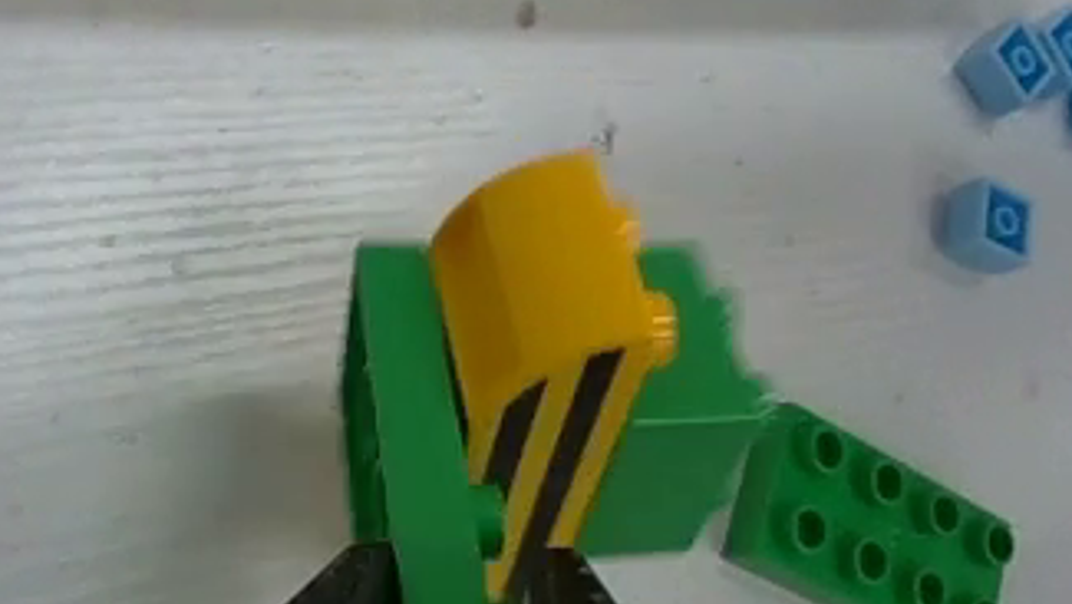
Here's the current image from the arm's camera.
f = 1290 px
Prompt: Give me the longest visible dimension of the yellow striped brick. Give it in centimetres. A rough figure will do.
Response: 5 centimetres

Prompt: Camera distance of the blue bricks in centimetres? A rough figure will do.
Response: 30 centimetres

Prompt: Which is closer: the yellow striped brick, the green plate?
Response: the yellow striped brick

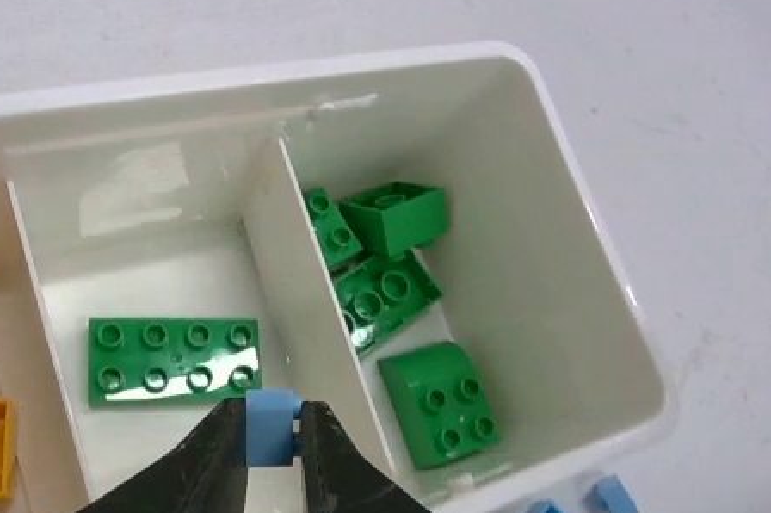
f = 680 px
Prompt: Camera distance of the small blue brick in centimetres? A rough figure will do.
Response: 15 centimetres

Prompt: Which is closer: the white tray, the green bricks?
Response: the white tray

